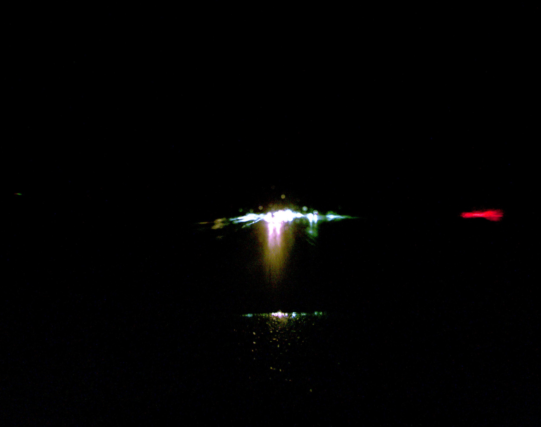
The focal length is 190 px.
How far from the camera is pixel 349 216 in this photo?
36.4m

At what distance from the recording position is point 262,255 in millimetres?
7702

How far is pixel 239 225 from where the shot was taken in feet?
83.6

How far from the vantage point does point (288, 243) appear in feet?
34.2

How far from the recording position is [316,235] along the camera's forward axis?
43.5ft

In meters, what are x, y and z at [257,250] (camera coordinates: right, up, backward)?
(-0.65, -1.61, -8.82)

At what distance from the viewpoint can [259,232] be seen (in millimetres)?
17409

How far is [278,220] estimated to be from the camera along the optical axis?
36.2 m

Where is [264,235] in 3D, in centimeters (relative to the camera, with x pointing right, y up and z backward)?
(-55, -153, -1464)

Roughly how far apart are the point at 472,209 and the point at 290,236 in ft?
93.1

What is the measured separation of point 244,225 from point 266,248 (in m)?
22.0

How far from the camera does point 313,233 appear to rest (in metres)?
14.7

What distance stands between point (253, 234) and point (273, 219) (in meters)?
18.4

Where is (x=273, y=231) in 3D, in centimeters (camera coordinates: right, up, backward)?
(16, -147, -1736)

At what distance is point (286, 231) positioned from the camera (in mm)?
16901
